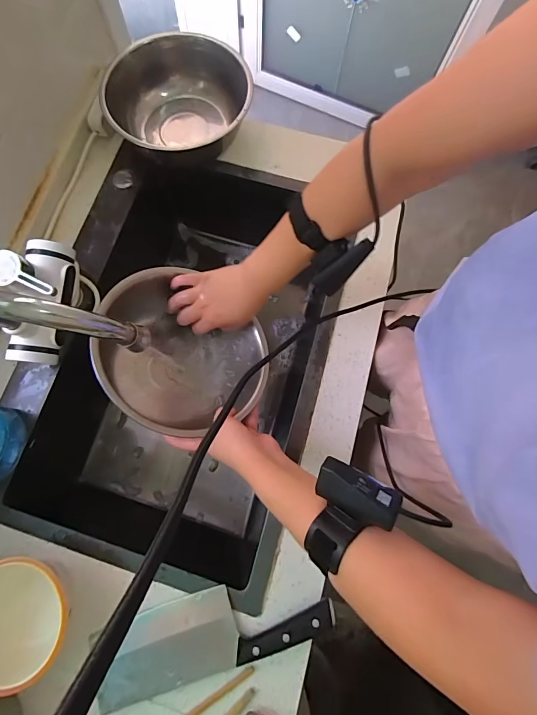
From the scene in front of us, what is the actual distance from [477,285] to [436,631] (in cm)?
24.7

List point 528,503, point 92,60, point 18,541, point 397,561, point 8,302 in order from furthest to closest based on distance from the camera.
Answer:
point 92,60
point 18,541
point 397,561
point 8,302
point 528,503

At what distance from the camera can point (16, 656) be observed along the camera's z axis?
0.478 metres

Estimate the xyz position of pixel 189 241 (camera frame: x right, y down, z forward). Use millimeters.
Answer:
(-182, -267, 838)

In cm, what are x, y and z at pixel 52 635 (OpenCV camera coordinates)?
(-28.1, 35.3, 51.1)

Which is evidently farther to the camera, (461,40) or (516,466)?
(461,40)

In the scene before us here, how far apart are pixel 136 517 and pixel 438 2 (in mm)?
1659

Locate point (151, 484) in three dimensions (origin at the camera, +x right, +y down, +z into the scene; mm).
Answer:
(-226, 232, 736)

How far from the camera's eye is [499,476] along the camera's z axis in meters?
0.272

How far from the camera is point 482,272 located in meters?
0.288

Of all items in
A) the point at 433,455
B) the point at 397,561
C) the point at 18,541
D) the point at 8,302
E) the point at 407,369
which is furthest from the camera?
the point at 18,541

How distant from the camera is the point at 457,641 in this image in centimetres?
28.1

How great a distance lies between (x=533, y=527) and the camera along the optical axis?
0.247m

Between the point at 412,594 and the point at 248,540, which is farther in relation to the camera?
the point at 248,540

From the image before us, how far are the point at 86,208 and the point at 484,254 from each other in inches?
24.44

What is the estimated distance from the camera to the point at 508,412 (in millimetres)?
269

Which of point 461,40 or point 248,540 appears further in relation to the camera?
point 461,40

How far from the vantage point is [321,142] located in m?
0.660

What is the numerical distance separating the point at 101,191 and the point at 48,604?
62.8 centimetres

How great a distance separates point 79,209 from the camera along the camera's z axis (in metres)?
0.629

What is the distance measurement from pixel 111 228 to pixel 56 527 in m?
0.460

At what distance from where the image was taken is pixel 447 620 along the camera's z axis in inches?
11.34

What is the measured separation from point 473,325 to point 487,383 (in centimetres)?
4.6
